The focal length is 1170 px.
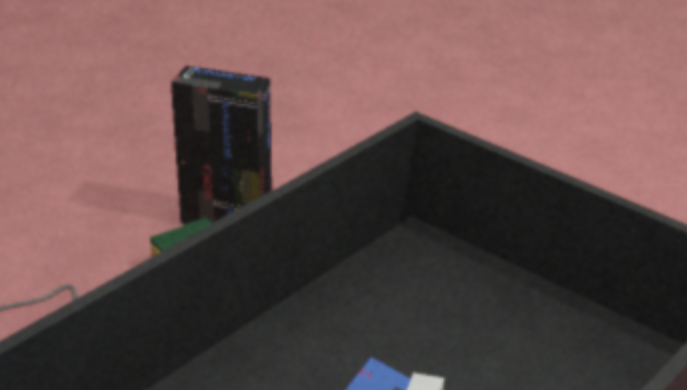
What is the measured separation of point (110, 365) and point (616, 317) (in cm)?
46.9

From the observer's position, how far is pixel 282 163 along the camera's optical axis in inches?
52.56

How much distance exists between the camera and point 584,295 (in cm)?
112.2

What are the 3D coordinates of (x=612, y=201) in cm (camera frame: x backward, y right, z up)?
(-105.4, 24.7, -0.5)

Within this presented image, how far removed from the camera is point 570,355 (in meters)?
1.05

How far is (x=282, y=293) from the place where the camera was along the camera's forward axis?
1107mm

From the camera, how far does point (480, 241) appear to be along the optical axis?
1.19m

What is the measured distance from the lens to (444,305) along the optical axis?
3.641 ft

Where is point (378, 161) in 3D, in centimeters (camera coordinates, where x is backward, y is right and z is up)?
(-115.1, 3.5, 3.3)

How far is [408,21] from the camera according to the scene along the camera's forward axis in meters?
1.68

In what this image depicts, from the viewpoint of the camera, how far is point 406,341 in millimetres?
1063
